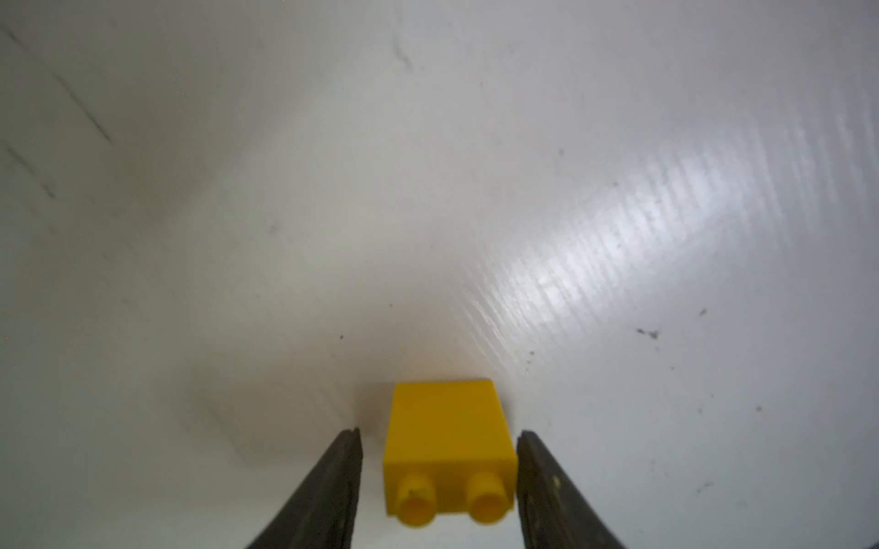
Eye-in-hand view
Q1. What's the range from the camera to the small yellow brick, in inches?
A1. 3 inches.

